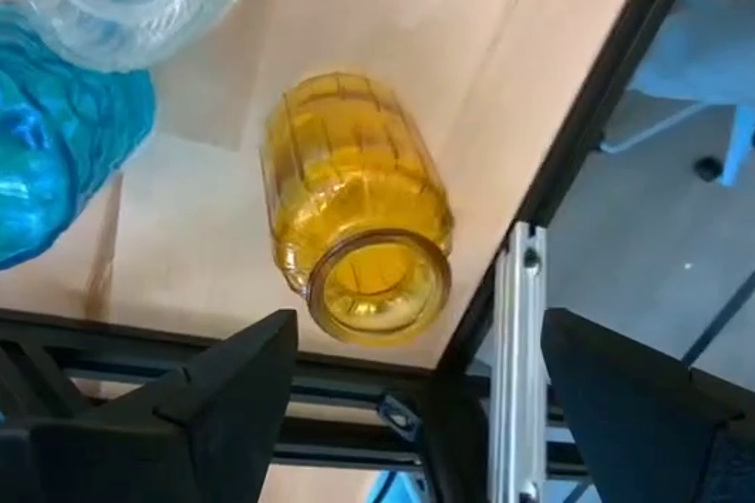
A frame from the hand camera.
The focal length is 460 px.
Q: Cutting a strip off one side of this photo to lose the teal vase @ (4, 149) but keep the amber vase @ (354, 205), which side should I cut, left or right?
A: left
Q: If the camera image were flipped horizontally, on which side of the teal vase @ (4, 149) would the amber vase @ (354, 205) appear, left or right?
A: left
